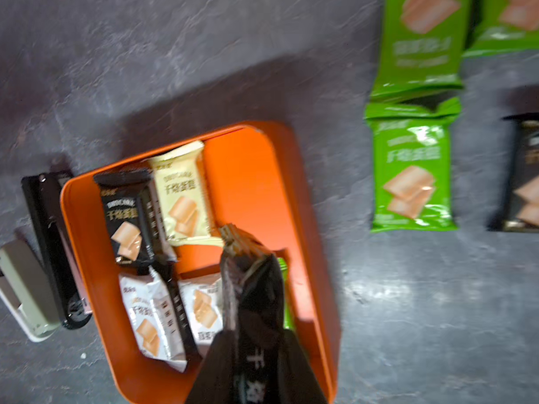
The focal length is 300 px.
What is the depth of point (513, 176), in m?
0.171
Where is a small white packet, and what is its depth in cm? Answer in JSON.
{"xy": [146, 297], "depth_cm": 25.3}
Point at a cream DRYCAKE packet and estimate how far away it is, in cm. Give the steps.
Pixel: (178, 166)
Endpoints: (174, 149), (193, 243)
Apparent span = sqrt((193 - 174)**2 + (243 - 149)**2) = 96 px
True span ~ 7.5 cm
Depth = focal length * true span / apparent span = 300 * 7.5 / 96 = 23.4 cm
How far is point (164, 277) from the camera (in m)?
0.259
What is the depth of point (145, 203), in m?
0.247
